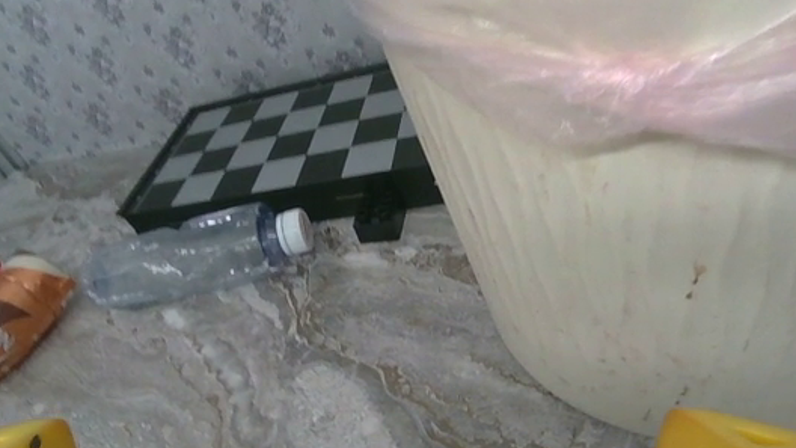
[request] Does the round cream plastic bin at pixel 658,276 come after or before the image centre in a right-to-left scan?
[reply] before
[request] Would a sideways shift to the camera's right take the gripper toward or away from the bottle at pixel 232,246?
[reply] away from
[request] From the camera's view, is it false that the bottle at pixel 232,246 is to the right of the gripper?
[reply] yes
